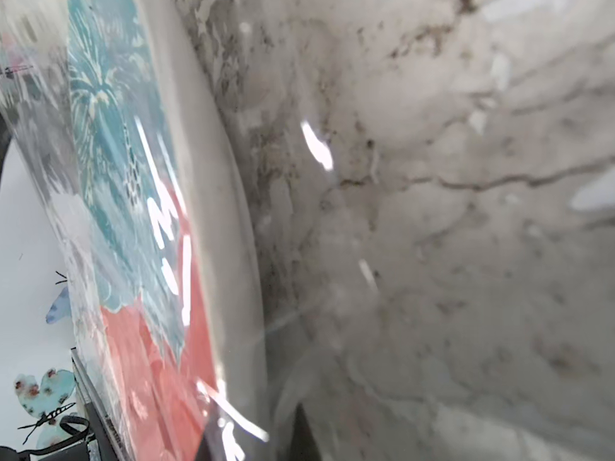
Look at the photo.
**When you look at this picture and think about how far things are from the camera, which would you say is nearer, point [6, 415] or point [368, 52]?**
point [368, 52]

**i need the depth for point [248, 89]
Use inches.**
4.7

**What depth does the camera see point [250, 424] at in inches?**
3.2

**How much distance separates the camera from point [76, 373] in inches?**
26.0

**What distance separates point [368, 52] from point [248, 89] in inches?**
1.8

**Between point [76, 373] and point [291, 46], how far is it in inches?**
28.2

**How far is point [445, 405] from me, looking through this camera in inches?**
3.4

